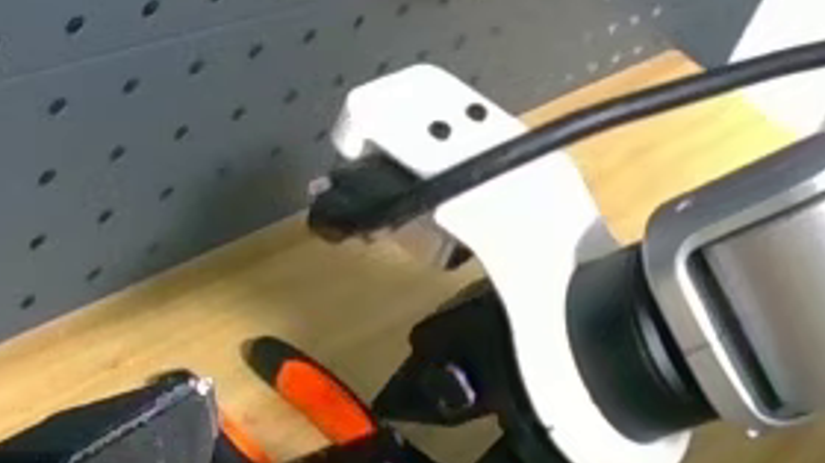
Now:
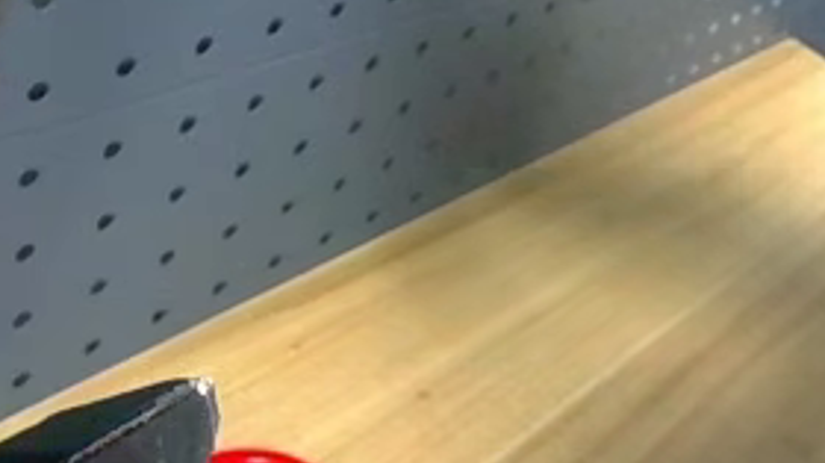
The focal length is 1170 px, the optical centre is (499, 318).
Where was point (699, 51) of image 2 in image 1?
[573, 61]
